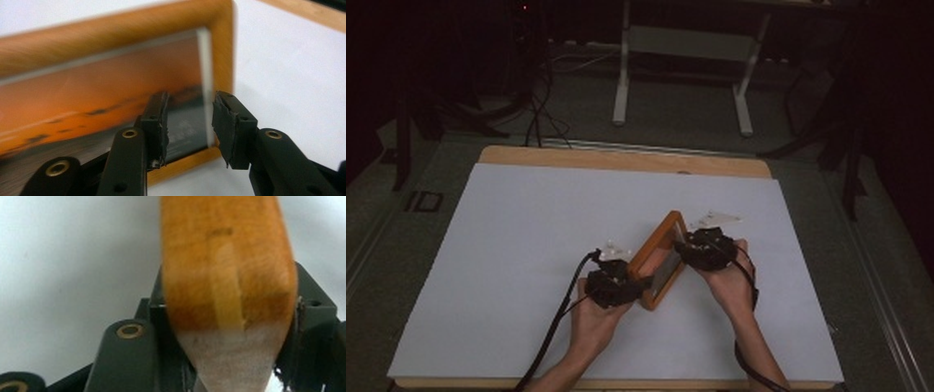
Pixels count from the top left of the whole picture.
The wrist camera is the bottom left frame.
How far is the point at x=307, y=308 from me, looking through this camera?
A: 11 centimetres B: 7 centimetres

B

Depth to the point at x=246, y=386, please.
A: 18 centimetres B: 10 centimetres C: 3 centimetres D: 5 centimetres

B

Where along the depth axis is the point at x=103, y=278, counting from the camera?
A: 4 centimetres B: 8 centimetres C: 17 centimetres D: 35 centimetres

C

Which has more distance from the camera: the point at x=99, y=263 or the point at x=286, y=340?
A: the point at x=286, y=340 B: the point at x=99, y=263

B

